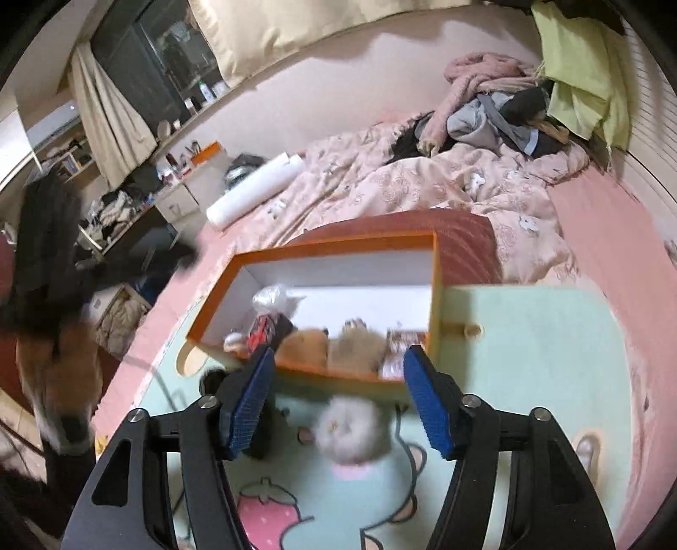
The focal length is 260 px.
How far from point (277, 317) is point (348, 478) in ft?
0.550

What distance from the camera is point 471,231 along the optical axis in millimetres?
312

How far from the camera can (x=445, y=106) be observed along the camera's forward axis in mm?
618

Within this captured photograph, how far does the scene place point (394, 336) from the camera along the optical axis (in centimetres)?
19.8

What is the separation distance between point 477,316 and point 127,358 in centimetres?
110.1

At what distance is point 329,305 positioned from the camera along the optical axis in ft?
0.909

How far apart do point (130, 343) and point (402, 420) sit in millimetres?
2000

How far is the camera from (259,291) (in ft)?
1.047

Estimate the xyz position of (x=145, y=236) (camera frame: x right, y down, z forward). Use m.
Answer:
(-1.459, -0.364, 1.571)

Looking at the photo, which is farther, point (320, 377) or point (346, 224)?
point (346, 224)

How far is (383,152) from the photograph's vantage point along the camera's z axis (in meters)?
0.811

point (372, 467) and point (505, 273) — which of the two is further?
point (505, 273)

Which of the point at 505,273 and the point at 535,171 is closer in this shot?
the point at 505,273

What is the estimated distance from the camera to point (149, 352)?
2.236 feet

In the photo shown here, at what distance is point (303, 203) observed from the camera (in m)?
0.769

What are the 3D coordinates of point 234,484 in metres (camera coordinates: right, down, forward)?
(-0.094, 0.184, 0.173)

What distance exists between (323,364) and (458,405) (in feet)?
0.476

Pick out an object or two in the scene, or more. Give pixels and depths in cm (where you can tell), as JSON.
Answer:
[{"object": "clear bag", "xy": [271, 298]}, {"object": "white fluffy pompom", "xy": [353, 432], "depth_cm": 15.8}, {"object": "brown plush", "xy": [334, 345], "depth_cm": 21.0}, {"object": "mint lap table", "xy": [529, 347], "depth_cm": 16.5}]
